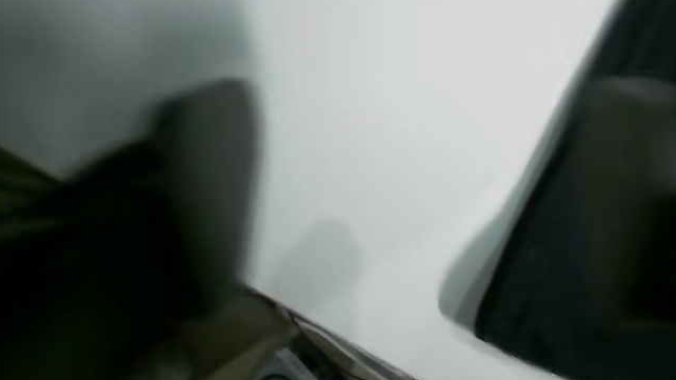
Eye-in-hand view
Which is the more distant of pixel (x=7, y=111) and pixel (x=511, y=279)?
Pixel (x=7, y=111) is the more distant one.
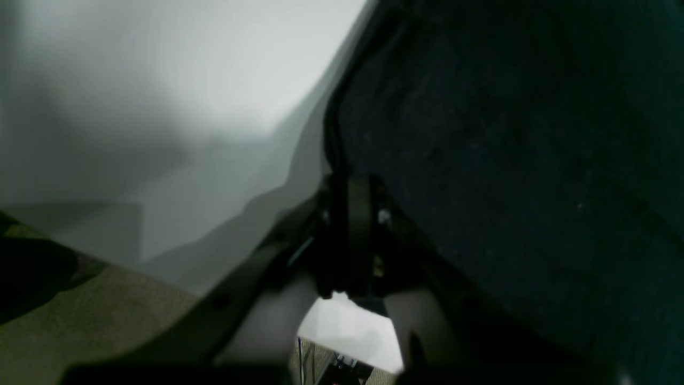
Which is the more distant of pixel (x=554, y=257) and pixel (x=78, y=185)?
Pixel (x=554, y=257) is the more distant one.
